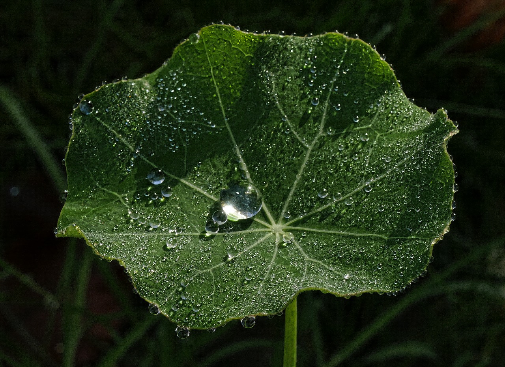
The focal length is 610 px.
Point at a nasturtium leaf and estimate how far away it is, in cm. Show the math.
Pixel: (257, 176)
Edges: (70, 182), (451, 167)
Size in the image = sqrt((451 - 70)^2 + (182 - 167)^2) = 381 px
Physical size ≈ 5.8 cm
Distance = focal length * physical size / size in the image = 610 * 5.8 / 381 = 9.3 cm
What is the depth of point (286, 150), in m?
0.094
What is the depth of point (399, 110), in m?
0.092
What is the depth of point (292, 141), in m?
0.094
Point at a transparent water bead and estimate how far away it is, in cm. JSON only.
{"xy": [240, 201], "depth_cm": 9.2}
